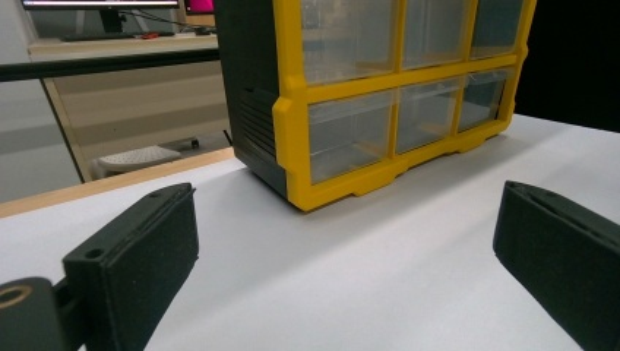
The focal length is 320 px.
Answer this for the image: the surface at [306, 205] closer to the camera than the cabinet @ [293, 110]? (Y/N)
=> N
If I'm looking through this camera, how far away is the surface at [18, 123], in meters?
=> 1.071 m
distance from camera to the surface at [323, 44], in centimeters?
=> 26.5 cm
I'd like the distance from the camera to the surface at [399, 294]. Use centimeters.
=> 21.9 cm
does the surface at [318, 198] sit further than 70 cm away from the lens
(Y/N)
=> N
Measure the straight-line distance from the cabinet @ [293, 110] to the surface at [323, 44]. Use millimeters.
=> 64 mm
